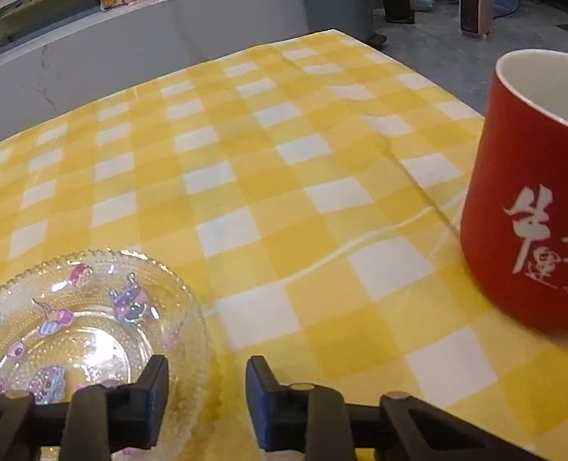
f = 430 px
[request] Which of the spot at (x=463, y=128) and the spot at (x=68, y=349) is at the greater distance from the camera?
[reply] The spot at (x=463, y=128)
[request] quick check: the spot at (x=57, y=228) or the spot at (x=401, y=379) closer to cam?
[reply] The spot at (x=401, y=379)
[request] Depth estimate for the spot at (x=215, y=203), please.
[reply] 9.6 inches
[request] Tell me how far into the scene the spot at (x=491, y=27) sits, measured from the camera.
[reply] 59.8 inches
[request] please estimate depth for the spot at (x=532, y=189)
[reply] 5.0 inches
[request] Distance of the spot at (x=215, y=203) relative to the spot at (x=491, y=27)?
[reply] 69.9 inches
